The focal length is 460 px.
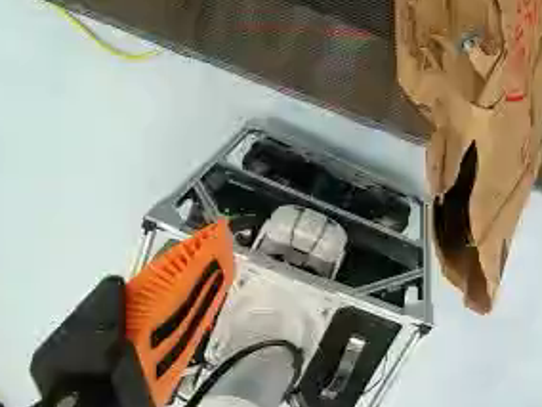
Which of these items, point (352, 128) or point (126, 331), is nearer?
point (126, 331)

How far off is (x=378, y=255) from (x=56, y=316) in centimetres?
133.2

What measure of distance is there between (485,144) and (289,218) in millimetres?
722

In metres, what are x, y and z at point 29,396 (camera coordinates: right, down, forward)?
(-0.870, 0.712, 2.212)

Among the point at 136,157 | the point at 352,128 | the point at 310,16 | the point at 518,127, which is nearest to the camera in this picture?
the point at 518,127

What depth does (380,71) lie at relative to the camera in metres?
0.560

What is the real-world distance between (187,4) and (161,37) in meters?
0.057

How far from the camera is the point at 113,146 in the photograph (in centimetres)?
153.9

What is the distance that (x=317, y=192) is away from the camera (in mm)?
1207

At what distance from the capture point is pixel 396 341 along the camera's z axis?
0.922 meters

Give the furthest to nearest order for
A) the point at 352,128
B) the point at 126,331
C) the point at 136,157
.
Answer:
the point at 136,157
the point at 352,128
the point at 126,331

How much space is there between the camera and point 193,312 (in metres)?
0.167

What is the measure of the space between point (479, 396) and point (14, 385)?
175.9cm

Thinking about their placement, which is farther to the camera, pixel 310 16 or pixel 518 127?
pixel 310 16

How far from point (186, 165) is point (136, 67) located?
31.1 centimetres

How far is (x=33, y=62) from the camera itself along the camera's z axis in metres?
1.461

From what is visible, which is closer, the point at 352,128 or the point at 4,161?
the point at 352,128

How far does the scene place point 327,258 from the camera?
96.8 centimetres

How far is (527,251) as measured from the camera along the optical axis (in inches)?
53.10

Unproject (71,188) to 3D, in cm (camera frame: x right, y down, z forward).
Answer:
(-58.1, -6.3, 165.3)

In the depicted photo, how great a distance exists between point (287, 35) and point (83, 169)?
117.6 cm

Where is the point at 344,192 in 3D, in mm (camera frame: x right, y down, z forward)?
(195, -30, 1260)

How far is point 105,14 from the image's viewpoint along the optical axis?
24.81 inches
